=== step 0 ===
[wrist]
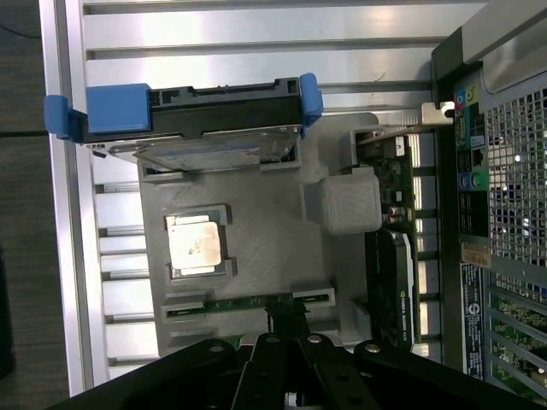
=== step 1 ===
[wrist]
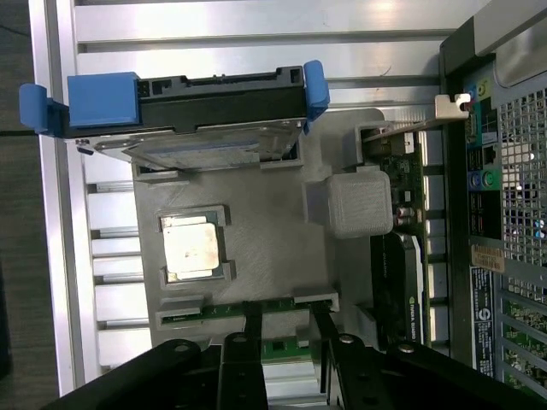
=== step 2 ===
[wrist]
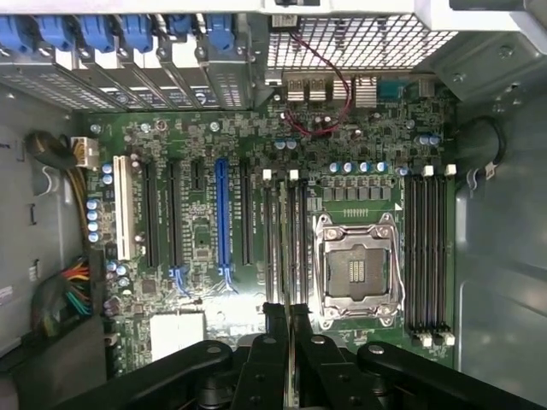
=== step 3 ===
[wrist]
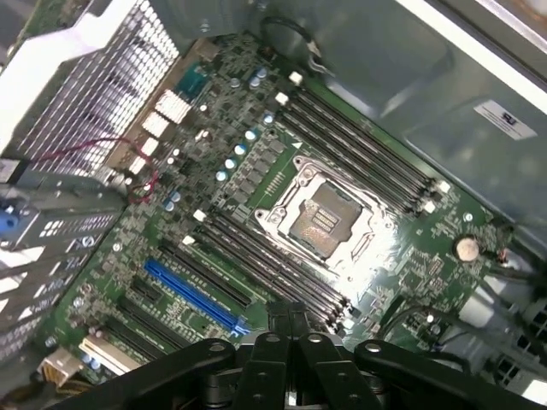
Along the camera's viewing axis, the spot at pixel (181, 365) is 3.6 inches out.
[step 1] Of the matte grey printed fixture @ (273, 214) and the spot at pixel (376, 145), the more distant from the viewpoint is the matte grey printed fixture @ (273, 214).
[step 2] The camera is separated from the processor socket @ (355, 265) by 11.7 inches.
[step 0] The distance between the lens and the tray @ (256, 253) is 11.8 inches.
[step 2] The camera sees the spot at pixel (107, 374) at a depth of 11.2 inches.
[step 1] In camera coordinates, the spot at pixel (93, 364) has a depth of 11.5 inches.
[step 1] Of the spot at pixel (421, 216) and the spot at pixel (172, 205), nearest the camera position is the spot at pixel (421, 216).
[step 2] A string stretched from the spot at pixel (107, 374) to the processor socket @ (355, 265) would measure 9.2 inches.
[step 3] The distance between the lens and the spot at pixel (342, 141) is 11.2 inches.
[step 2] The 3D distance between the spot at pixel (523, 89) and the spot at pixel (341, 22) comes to 5.0 inches.
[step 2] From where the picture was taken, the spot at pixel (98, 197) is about 11.3 inches away.
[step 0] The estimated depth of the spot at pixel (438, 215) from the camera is 12.2 inches.
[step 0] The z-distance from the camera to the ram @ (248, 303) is 11.5 inches.
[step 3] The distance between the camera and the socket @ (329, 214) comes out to 11.2 inches.
